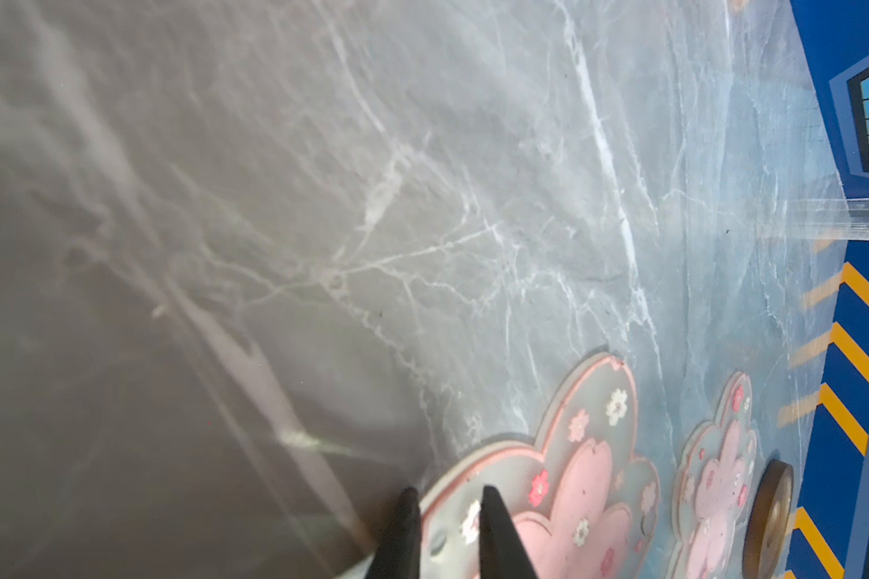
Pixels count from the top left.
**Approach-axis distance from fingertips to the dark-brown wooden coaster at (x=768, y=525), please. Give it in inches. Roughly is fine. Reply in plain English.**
Still 6 in.

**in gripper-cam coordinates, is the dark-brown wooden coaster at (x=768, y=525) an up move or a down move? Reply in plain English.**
Down from the camera's view.

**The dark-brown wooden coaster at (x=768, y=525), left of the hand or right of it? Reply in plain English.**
Right, I think.

